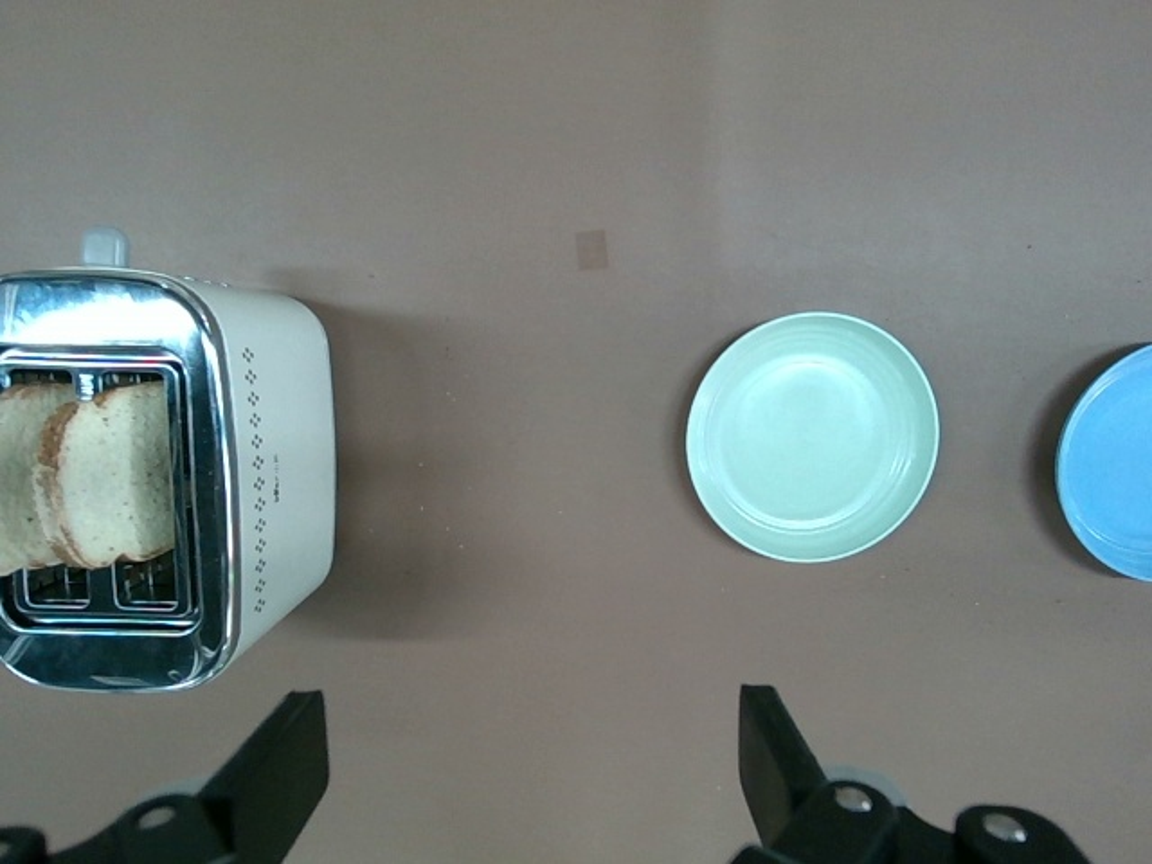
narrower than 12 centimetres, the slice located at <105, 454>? yes
